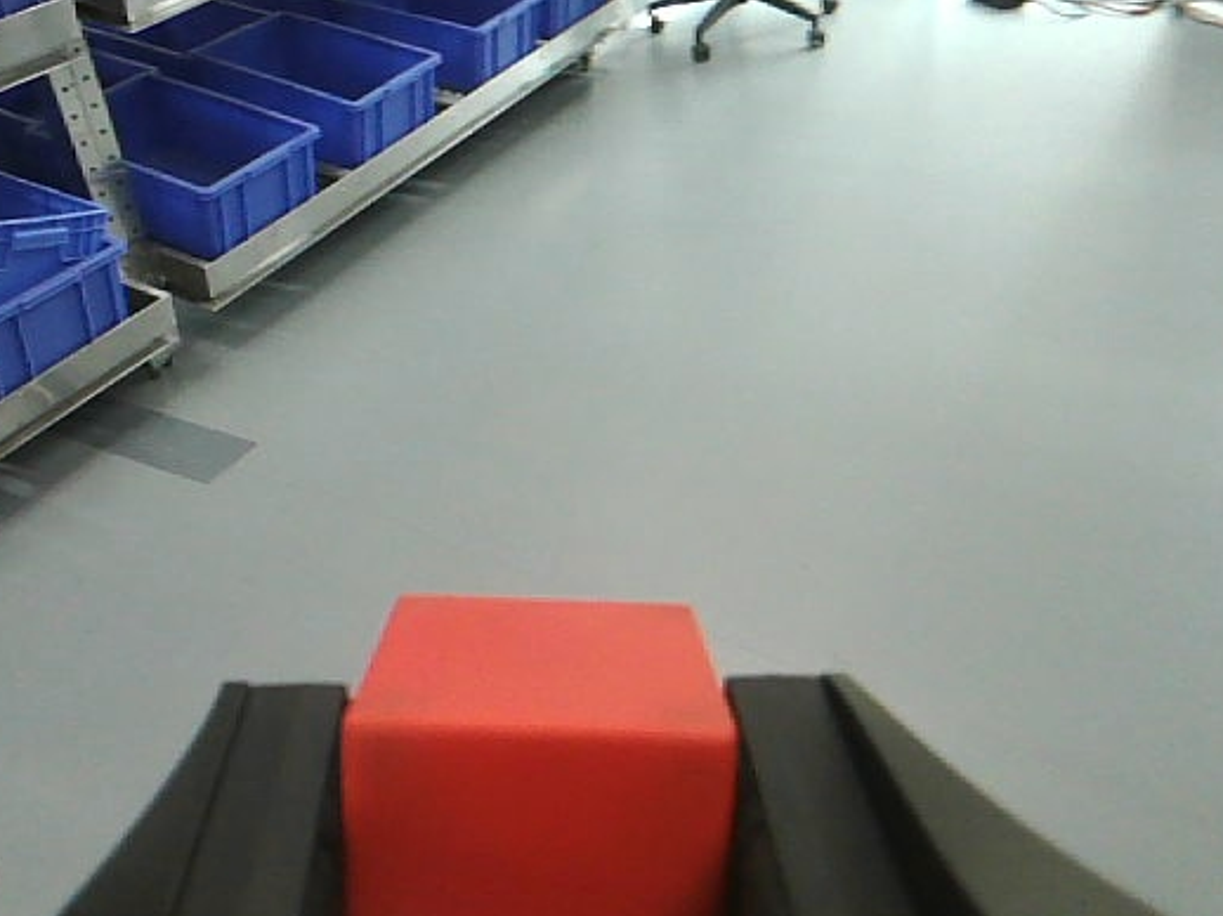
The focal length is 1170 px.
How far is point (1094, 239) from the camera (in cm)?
234.6
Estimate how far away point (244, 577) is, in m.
1.73
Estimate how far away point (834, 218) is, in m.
2.58
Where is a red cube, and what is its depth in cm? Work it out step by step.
Location: (539, 749)
Opposite edges: (345, 821), (730, 821)
Span in pixels = 730 - 345 = 385 px
Physical span ≈ 3.3 cm
Distance = focal length · physical span / span in pixels = 1170 · 3.3 / 385 = 10.0 cm
